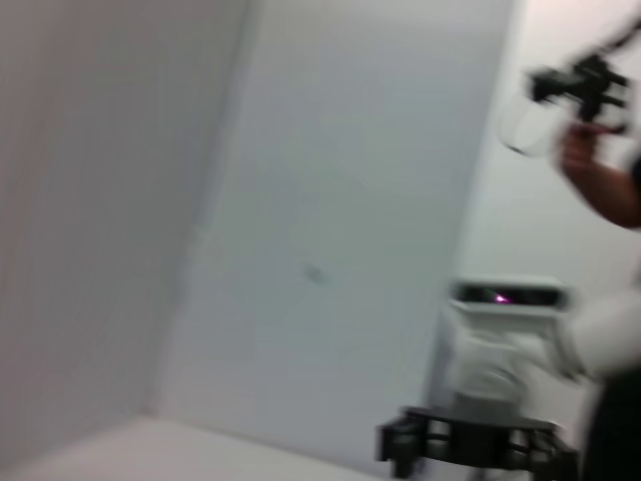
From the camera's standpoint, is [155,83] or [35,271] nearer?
[35,271]

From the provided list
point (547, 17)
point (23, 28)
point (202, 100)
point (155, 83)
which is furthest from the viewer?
point (547, 17)

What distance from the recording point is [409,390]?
89.9cm

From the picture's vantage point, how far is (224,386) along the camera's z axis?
0.958 meters

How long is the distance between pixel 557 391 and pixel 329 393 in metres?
1.047

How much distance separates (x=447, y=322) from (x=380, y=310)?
0.099m

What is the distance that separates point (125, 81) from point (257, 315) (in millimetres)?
413

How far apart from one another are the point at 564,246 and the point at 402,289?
98.9cm

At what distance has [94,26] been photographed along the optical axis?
25.20 inches

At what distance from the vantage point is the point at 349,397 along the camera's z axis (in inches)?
36.06

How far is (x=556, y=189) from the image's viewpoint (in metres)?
1.735

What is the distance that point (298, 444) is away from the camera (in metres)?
0.925

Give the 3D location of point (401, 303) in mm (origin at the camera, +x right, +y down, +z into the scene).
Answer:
(130, 90, 912)

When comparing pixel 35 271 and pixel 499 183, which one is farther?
pixel 499 183

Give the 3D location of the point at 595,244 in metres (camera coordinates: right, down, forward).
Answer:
(0.778, 0.002, 1.702)

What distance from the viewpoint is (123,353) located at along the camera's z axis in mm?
803

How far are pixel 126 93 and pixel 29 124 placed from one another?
163 millimetres

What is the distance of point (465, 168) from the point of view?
35.81 inches

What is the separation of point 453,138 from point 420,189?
90 mm

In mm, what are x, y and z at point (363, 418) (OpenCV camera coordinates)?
(73, 260, 909)

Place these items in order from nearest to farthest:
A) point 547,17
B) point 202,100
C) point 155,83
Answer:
1. point 155,83
2. point 202,100
3. point 547,17

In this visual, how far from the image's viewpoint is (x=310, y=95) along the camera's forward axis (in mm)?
975

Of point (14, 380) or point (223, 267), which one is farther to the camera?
point (223, 267)
